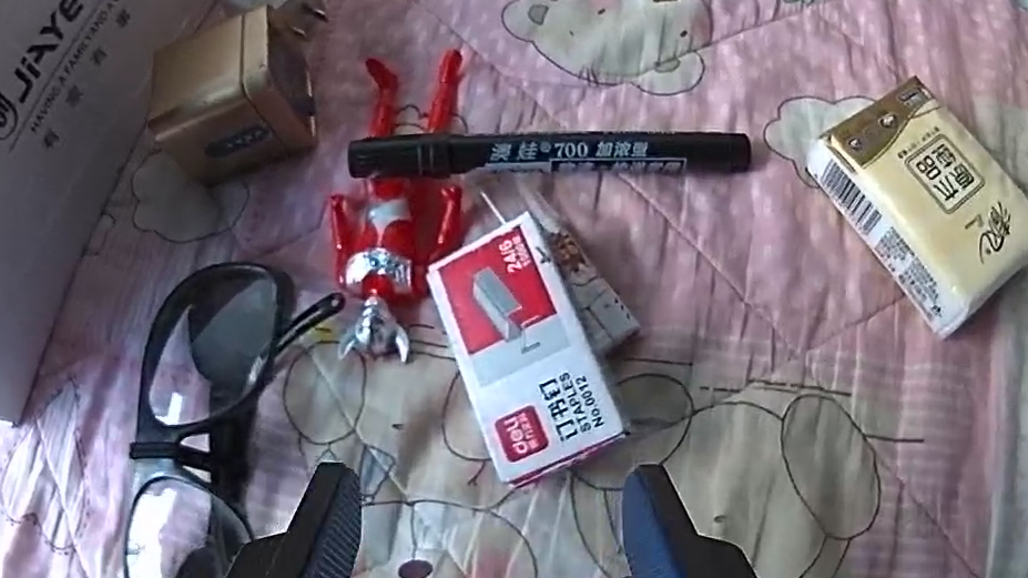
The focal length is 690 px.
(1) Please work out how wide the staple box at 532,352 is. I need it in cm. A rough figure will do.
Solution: 4 centimetres
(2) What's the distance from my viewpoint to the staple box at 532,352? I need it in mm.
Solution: 190 millimetres
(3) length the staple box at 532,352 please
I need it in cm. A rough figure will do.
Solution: 7 centimetres
